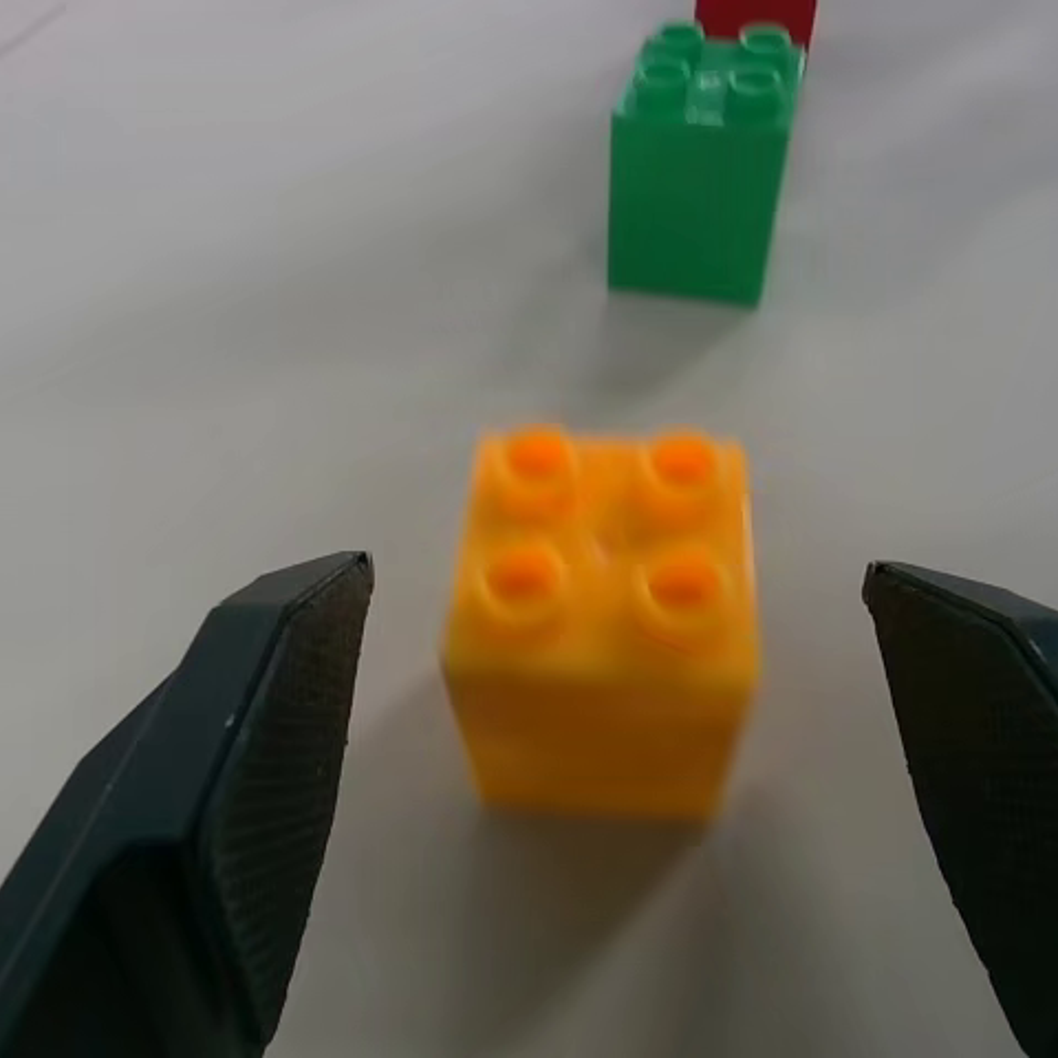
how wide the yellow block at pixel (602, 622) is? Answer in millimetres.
29 mm
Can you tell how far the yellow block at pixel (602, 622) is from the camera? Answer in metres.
0.085 m
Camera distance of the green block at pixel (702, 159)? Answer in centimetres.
14.8 cm
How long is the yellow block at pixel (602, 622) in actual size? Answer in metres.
0.045 m
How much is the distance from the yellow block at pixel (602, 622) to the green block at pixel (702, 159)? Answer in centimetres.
9.8 cm
